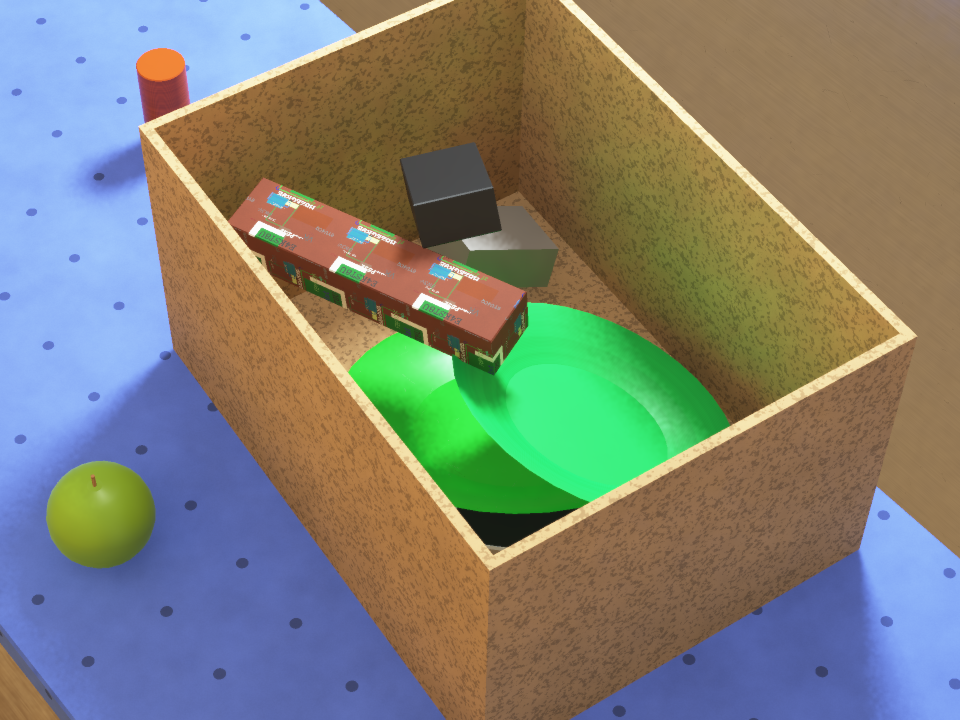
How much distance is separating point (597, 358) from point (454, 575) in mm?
274

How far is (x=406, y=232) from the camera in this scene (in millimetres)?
1545

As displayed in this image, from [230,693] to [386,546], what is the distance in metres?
0.153

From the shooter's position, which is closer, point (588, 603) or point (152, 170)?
point (588, 603)

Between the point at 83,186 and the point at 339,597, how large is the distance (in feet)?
1.391

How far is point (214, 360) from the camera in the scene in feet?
4.621

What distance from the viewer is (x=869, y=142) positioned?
1.689 meters

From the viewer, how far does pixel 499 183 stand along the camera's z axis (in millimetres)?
1570

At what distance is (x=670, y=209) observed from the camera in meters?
1.396

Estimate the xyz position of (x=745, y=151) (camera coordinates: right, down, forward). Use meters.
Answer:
(0.233, -0.183, 1.835)

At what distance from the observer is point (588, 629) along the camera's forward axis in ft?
4.044

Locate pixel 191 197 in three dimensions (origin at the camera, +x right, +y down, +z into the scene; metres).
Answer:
(-0.178, -0.100, 1.289)

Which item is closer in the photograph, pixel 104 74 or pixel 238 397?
pixel 238 397

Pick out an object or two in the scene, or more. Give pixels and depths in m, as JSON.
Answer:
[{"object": "plate", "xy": [588, 402], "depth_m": 1.360}]

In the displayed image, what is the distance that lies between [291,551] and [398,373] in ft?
0.501

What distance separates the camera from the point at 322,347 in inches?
47.58

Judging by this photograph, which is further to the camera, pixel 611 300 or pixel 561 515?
pixel 611 300

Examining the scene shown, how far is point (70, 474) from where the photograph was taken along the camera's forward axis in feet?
4.422
